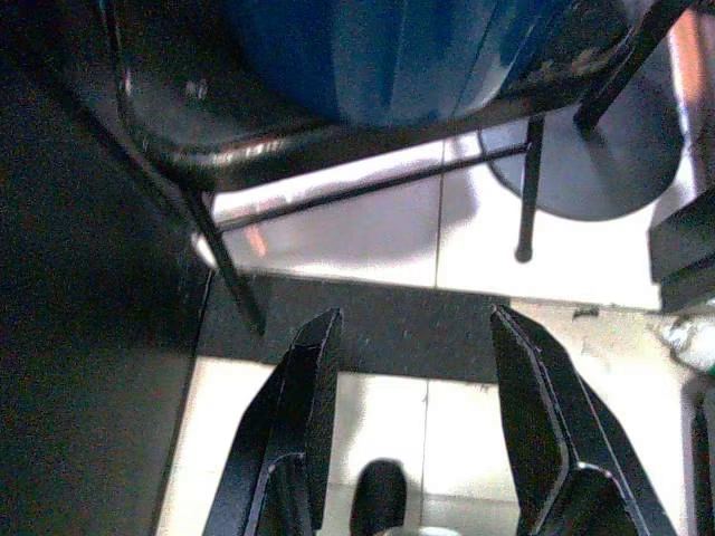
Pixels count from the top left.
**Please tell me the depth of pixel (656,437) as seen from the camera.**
The camera is 0.634 m from pixel (656,437).

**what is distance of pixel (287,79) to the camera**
I'd say 0.296 m.

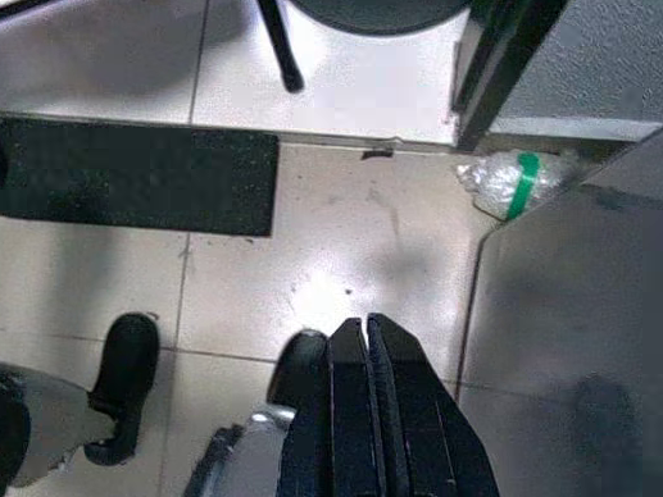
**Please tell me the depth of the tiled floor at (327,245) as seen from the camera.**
The camera is 0.653 m from the tiled floor at (327,245).

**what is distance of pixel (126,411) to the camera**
I'd say 0.609 m.

